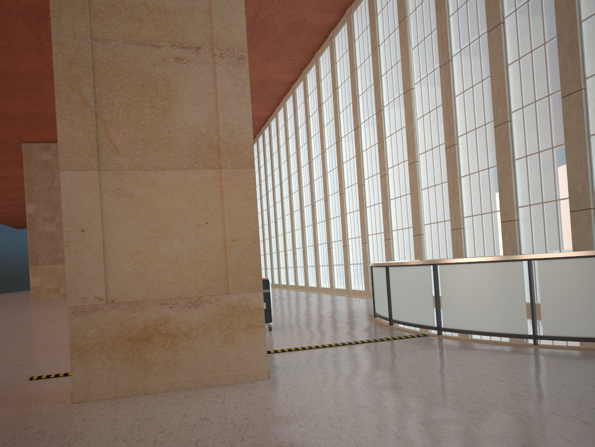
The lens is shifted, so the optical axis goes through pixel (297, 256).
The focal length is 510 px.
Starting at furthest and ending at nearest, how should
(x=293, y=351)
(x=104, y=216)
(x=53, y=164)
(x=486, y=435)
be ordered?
(x=53, y=164) > (x=293, y=351) > (x=104, y=216) > (x=486, y=435)

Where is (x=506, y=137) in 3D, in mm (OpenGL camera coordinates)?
(7434, 4250, -18299)

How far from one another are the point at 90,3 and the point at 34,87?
3838 centimetres

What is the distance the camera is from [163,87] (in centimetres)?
830

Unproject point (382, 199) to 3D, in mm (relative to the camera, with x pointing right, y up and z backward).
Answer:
(4681, 3202, -28472)

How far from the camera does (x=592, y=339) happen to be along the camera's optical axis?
9227 millimetres

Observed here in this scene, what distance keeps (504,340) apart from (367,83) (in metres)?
17.2

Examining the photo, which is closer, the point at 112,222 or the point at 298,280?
the point at 112,222

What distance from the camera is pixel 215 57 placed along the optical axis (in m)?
8.52

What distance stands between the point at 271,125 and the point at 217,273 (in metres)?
47.0

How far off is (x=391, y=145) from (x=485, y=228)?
9.07 metres

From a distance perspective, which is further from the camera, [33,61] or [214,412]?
[33,61]

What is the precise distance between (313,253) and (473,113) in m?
22.8

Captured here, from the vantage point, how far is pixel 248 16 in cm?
3168

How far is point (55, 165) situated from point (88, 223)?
5609 cm

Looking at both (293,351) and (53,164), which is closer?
(293,351)

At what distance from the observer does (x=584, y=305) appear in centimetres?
932

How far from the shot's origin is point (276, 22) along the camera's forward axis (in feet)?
107

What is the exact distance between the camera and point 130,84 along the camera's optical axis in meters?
8.16

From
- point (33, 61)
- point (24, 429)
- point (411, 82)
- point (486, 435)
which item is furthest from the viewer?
point (33, 61)

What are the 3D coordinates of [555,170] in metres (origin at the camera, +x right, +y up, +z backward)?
(8.22, 2.76, -16.36)

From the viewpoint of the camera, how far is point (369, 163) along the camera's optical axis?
1186 inches

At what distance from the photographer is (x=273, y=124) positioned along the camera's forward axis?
2058 inches
